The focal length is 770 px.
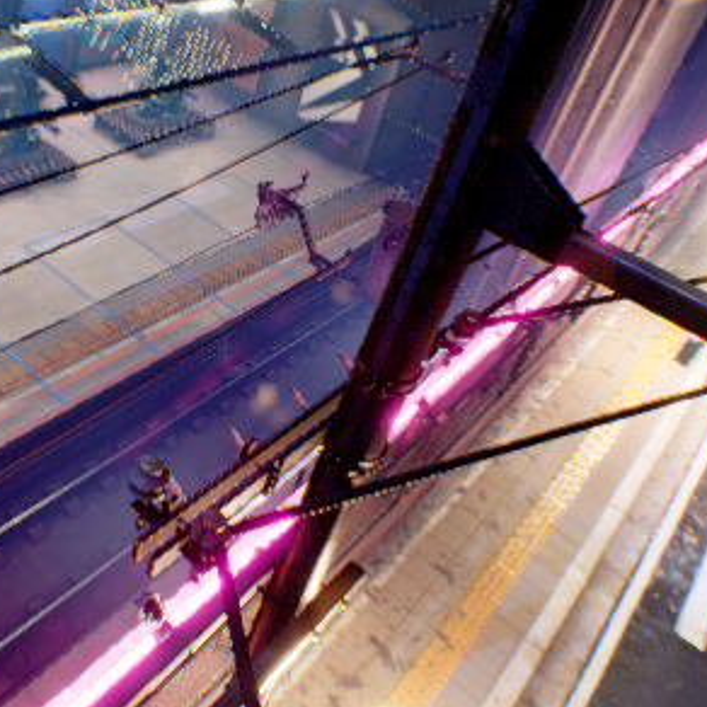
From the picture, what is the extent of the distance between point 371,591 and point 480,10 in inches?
1113

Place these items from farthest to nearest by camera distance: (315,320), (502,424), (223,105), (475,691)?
(223,105)
(315,320)
(502,424)
(475,691)

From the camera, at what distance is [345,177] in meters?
29.9

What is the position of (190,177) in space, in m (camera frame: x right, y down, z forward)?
(-5.90, -6.28, 26.54)

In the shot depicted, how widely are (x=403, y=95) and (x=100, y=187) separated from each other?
40.5 ft

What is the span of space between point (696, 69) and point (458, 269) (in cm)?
2868

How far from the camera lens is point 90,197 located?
78.0ft

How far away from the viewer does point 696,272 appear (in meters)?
17.2

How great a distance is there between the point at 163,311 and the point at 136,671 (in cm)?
1841

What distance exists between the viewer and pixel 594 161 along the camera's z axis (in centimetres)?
1627

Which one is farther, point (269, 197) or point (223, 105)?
point (223, 105)

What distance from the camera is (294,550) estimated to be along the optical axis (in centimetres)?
319

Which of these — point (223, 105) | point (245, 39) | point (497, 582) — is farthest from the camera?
point (223, 105)

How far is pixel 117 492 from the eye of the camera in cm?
1728

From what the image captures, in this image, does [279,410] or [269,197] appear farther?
[279,410]

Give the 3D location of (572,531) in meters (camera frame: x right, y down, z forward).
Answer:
(2.60, 2.15, 10.32)

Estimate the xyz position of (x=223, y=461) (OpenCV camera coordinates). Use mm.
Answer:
(-3298, 2591, 18986)

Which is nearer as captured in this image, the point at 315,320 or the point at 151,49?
the point at 315,320

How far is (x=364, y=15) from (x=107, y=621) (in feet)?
74.2

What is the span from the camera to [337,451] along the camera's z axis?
2.82 metres

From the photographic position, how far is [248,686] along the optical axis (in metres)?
1.85

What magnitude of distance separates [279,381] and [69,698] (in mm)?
15469

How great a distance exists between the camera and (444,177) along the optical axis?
7.11ft
